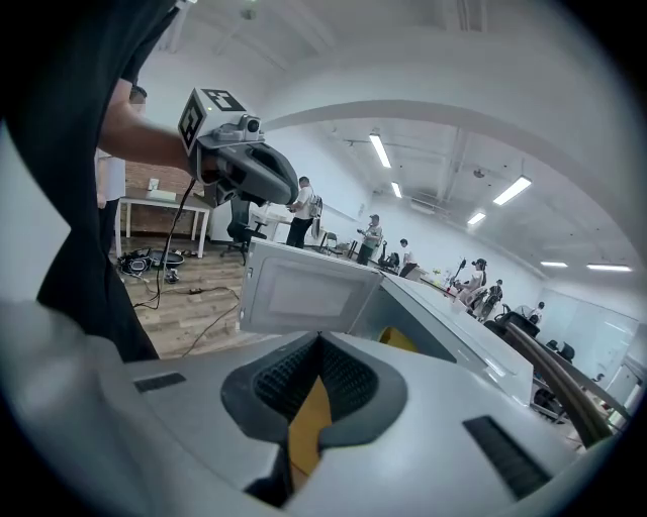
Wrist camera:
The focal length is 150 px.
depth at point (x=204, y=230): 1.8 metres
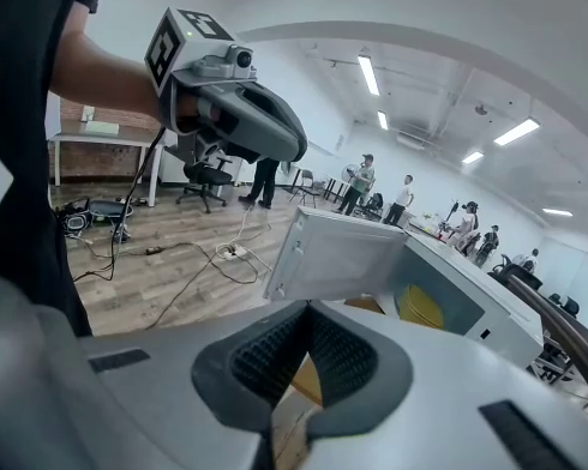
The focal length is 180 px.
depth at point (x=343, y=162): 5.5 metres
